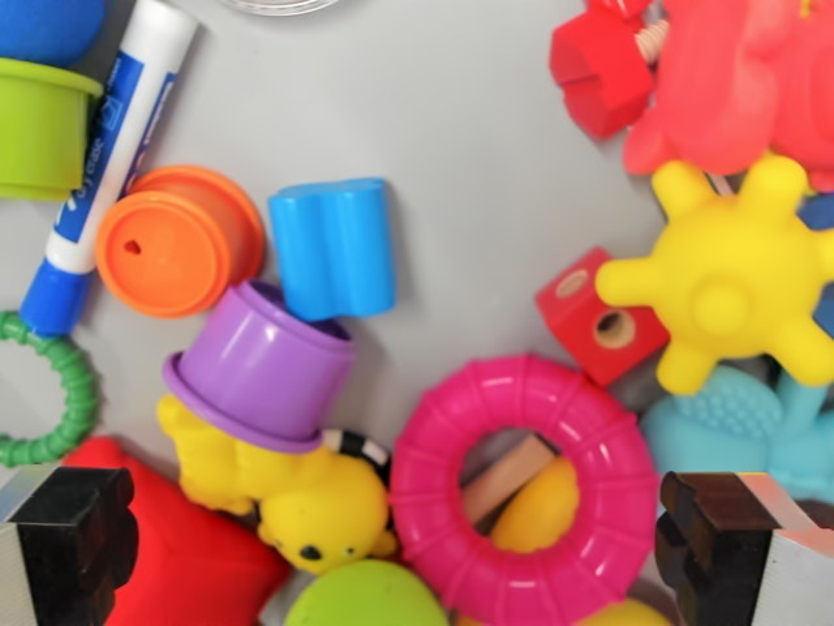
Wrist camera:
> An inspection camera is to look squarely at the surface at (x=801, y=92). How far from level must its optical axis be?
38°
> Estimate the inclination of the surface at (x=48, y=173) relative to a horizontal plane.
66°
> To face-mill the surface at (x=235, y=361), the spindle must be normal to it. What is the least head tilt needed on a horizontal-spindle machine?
68°
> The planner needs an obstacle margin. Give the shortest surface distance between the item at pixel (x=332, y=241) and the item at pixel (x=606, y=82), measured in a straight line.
6.5 cm
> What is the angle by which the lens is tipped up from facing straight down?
17°
